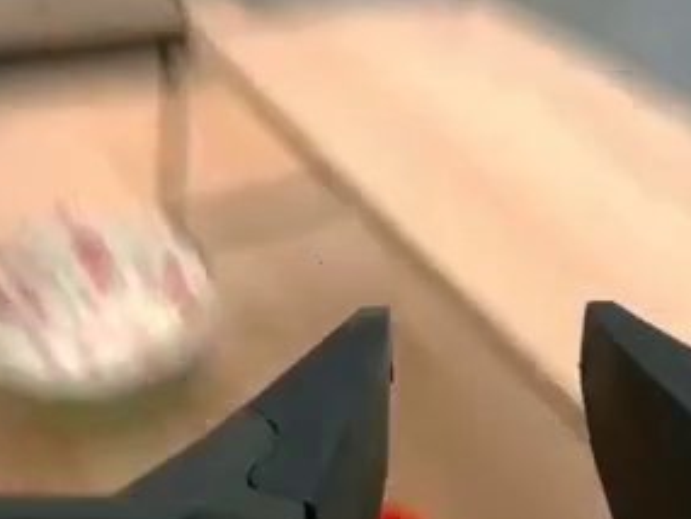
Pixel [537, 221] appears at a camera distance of 29.0cm.
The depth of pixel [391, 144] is 32.2cm.
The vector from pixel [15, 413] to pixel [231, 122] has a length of 28.6cm.
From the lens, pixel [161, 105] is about 60.4cm away.
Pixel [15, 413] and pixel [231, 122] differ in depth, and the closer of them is pixel [15, 413].
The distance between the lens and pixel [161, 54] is 66.7cm.
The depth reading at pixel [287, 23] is 40.2cm.
